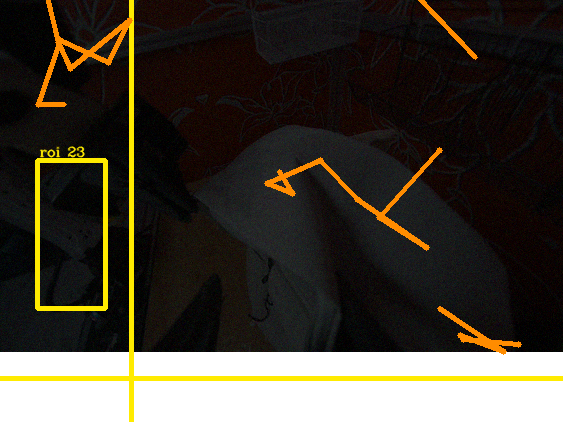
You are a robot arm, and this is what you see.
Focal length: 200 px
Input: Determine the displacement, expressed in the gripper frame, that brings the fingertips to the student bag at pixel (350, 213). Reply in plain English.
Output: 4.4 centimeters to the right, 1.7 centimeters up and 2.6 centimeters forward to reach the student bag at pixel (350, 213).
